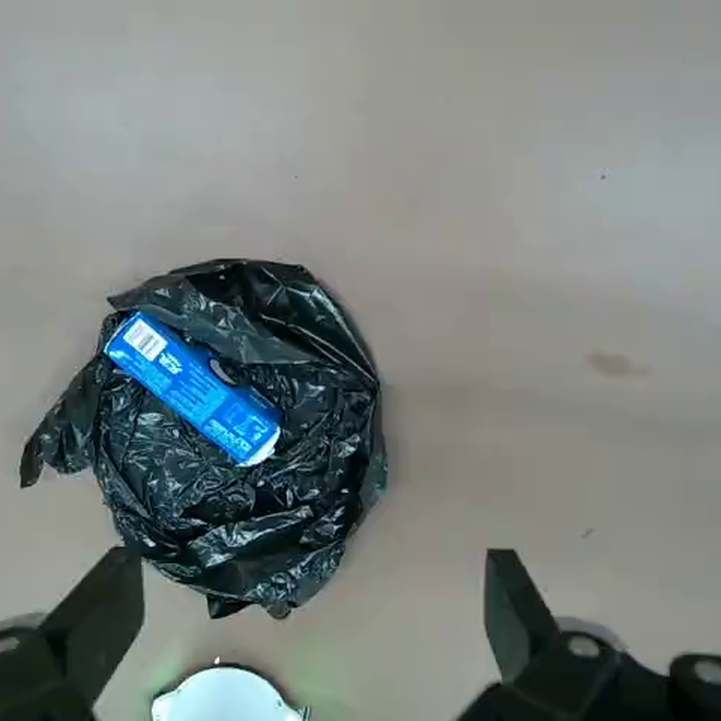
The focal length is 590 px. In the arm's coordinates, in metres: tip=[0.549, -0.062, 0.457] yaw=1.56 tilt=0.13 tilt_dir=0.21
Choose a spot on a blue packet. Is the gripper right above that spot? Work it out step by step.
Blue packet: pixel (184, 376)
Spot straight below the gripper: (334, 310)
Gap right in the picture ≈ -0.143 m
Gap up in the picture ≈ -0.058 m
Picture right, in the arm's axes = (cos(yaw), sin(yaw)) = (cos(1.56), sin(1.56)) = (0.011, 1.000)
Picture up, in the arm's axes = (-sin(yaw), cos(yaw)) = (-1.000, 0.011)
Move = gap right * picture right + gap up * picture up = -0.143 * (0.011, 1.000) + (-0.058) * (-1.000, 0.011) = (0.056, -0.144) m
New position = tip + move = (0.549, -0.062) + (0.056, -0.144) = (0.605, -0.206) m
Length of the move = sqrt(0.056^2 + (-0.144)^2) = 0.155 m
Lined up (within 0.02 m)? 0.155 >= 0.02, so no
